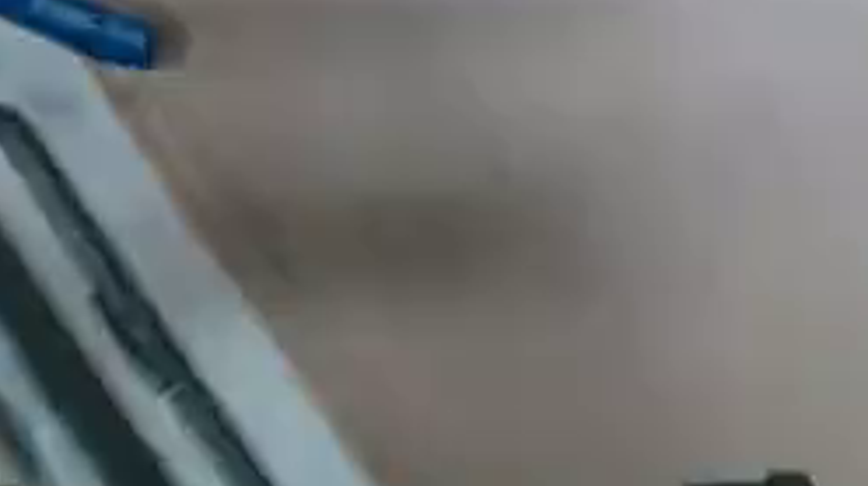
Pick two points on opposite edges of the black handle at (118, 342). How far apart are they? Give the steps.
True size ≈ 3.9 cm
Opposite edges: (44, 393), (160, 315)
Size in the image = √((160 - 44)² + (393 - 315)²) = 140 px
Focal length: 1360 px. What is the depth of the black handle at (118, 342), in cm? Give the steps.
Depth = focal length · true size / size in the image = 1360 · 3.9 / 140 = 37.9 cm
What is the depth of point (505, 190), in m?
0.528
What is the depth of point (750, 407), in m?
0.528
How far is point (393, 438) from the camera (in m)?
0.547
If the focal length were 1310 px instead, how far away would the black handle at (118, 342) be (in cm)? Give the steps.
Depth = focal length · true size / size in the image = 1310 · 3.9 / 140 = 36.5 cm
